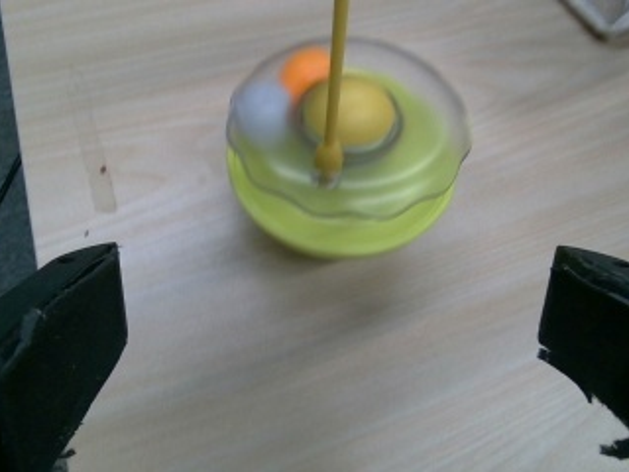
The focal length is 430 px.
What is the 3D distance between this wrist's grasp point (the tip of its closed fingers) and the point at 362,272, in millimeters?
76

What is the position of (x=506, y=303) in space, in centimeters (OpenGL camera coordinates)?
(8.3, -2.9, -18.9)

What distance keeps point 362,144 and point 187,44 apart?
5.68 inches

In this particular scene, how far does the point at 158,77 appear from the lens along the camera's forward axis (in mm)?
219

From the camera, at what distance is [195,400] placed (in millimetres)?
159

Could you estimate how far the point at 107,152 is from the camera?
199 mm

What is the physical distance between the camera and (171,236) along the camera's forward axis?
0.18 m

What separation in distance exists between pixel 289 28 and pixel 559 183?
0.544 feet

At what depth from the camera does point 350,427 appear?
162 mm

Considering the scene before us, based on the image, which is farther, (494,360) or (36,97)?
(36,97)

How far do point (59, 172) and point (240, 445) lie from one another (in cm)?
14.6

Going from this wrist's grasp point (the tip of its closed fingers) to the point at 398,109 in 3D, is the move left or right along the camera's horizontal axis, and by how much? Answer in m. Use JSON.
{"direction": "right", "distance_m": 0.025}

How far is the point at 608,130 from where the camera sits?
234 mm

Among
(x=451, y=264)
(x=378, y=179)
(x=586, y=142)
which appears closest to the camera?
(x=378, y=179)

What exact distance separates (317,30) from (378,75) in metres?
0.11

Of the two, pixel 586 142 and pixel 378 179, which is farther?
pixel 586 142

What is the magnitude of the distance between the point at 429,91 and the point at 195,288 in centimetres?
11.9

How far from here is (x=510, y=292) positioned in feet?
0.63

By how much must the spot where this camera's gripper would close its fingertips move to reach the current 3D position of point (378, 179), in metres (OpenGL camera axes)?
(0.017, 0.026, -0.026)

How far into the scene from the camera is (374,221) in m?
0.14

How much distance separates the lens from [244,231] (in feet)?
0.62

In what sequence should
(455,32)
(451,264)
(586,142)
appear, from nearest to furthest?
1. (451,264)
2. (586,142)
3. (455,32)

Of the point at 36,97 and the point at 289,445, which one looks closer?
the point at 289,445

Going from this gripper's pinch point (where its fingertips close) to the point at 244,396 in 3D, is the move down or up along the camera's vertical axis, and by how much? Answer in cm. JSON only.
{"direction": "down", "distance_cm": 5.4}

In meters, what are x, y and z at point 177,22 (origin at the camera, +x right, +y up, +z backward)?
(-0.077, 0.120, -0.236)

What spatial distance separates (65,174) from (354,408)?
164 millimetres

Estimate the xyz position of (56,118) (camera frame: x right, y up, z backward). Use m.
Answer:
(-0.128, 0.058, -0.204)
